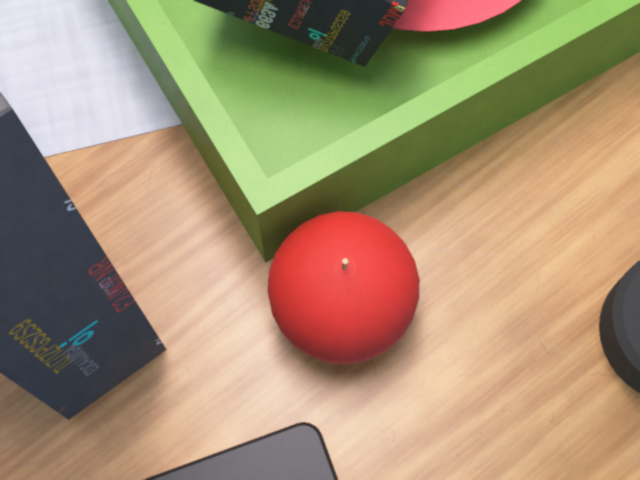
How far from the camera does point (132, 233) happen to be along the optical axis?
57.3cm

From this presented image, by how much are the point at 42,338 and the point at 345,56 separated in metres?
0.227

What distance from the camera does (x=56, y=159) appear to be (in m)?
0.586

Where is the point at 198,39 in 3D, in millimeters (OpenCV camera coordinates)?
(-67, -110, 605)

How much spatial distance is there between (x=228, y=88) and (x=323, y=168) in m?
0.116

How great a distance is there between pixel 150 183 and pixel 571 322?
0.230 m

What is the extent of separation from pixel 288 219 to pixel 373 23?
104 millimetres

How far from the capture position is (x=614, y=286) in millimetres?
547

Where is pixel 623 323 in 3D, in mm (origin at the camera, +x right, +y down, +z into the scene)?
(144, 40, 522)

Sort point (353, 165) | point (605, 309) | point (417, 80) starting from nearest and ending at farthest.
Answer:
point (353, 165)
point (605, 309)
point (417, 80)

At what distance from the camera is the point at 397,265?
505 mm

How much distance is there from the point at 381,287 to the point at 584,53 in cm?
16.5

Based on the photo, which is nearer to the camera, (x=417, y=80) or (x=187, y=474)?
(x=187, y=474)

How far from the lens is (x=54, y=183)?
1.074 ft

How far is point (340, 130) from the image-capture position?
58.8 centimetres

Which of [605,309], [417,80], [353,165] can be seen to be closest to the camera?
[353,165]

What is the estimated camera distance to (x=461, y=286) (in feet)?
1.850

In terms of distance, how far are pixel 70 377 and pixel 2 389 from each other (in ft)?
0.255

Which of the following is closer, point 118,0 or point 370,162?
point 370,162

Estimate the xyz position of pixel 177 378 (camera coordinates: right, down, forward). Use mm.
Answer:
(-71, 69, 550)

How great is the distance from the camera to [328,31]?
21.58 inches

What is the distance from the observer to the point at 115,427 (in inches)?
21.35
